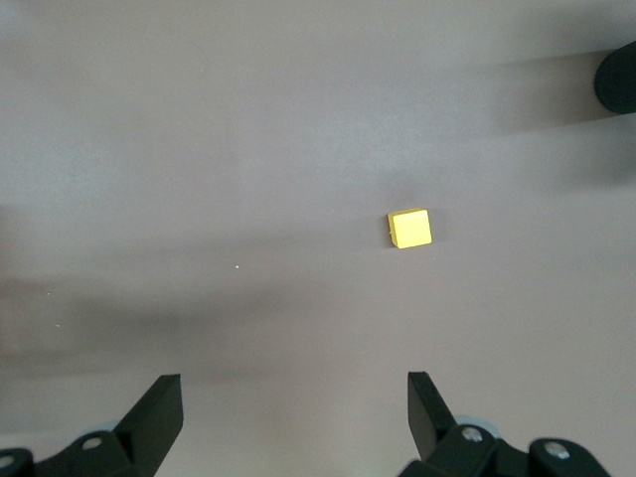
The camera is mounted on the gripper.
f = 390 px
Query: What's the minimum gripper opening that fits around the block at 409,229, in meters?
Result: 0.057 m.
